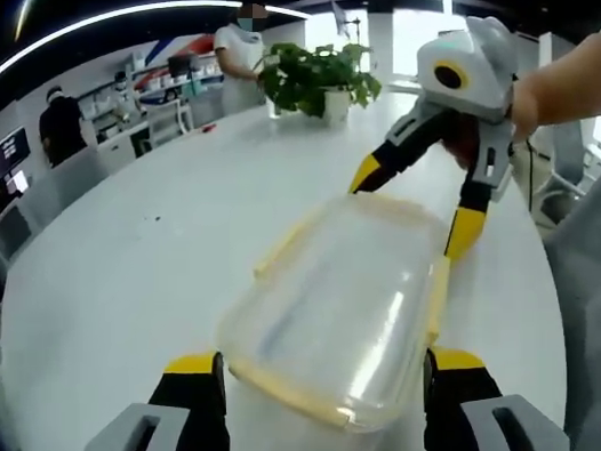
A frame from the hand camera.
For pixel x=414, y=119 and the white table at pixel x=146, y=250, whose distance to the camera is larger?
the white table at pixel x=146, y=250
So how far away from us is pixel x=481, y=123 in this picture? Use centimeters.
14.2 centimeters
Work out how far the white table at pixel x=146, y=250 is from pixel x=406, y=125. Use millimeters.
363 millimeters
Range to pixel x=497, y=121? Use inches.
5.1 inches
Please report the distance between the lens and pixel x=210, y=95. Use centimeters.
222.1 centimeters
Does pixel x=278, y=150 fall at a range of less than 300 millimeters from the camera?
no
